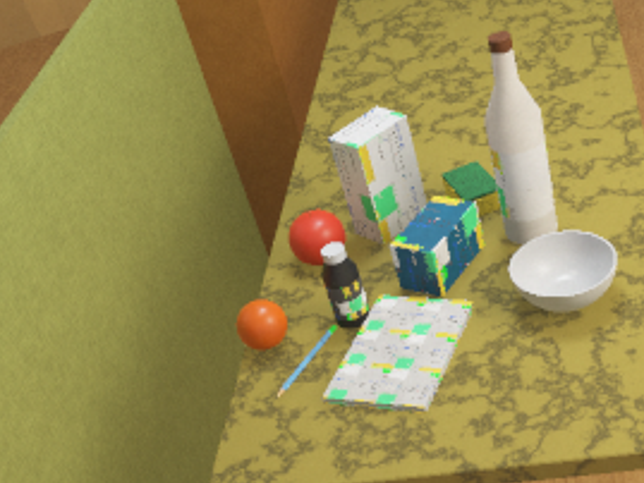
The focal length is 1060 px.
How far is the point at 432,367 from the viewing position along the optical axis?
4.254 feet

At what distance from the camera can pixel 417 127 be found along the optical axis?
5.972ft

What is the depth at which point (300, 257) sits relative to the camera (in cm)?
152.9

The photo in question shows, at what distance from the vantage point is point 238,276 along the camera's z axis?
7.752 feet

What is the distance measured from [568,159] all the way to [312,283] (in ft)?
1.477

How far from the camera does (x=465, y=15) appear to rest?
215.3 centimetres

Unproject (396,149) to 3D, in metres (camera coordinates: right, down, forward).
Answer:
(0.106, -0.132, 1.516)

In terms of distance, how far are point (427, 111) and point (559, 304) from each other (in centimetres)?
66.2

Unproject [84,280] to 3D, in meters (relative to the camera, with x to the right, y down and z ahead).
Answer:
(-0.359, 0.062, 1.673)

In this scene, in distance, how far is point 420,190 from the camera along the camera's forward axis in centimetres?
157.4

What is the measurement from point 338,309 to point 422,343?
0.423ft

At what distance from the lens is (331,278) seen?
4.508 feet

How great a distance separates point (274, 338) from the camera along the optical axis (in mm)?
1394

